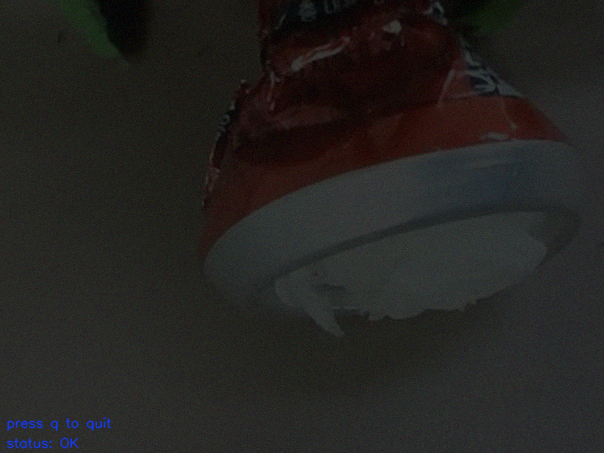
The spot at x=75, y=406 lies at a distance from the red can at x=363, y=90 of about 7 centimeters.
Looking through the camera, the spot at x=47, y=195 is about 13 centimeters away.
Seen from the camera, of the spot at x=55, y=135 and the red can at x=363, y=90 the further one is the spot at x=55, y=135.
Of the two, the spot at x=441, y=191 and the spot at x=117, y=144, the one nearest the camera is the spot at x=441, y=191.
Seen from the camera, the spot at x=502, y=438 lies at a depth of 10 centimeters.
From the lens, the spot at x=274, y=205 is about 9 centimeters away.
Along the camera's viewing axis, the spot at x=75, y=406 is 11 centimeters out.
